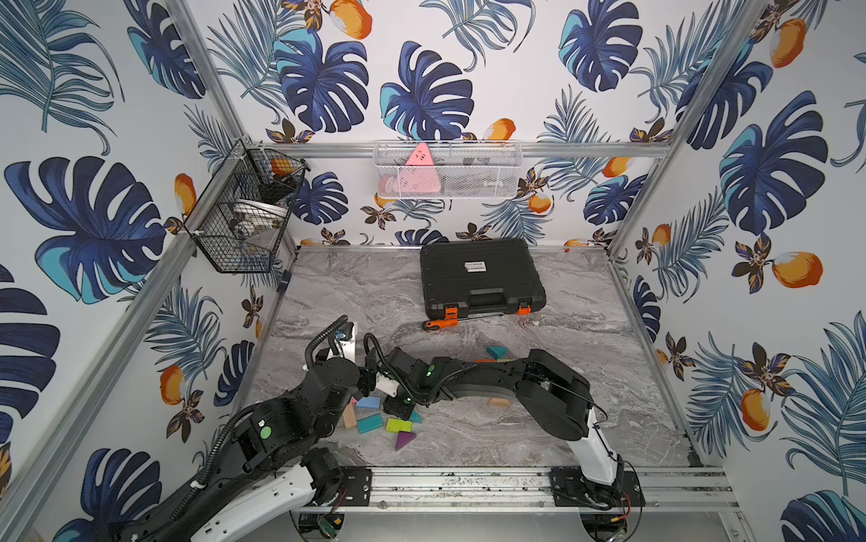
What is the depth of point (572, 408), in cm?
51.7
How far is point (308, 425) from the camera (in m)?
0.483
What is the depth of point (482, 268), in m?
1.080
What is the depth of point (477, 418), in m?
0.865
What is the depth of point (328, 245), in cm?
128.8
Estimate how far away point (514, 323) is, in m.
1.044
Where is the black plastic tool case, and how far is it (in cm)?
(463, 277), 108.5 cm
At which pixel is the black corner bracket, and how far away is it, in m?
(287, 274), 1.163 m
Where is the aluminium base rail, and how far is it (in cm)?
(393, 488), 77.2 cm
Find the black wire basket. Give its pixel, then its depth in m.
(237, 225), 0.849 m
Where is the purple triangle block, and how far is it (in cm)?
(403, 438), 81.6 cm
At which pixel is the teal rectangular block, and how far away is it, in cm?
(370, 423), 84.7 cm
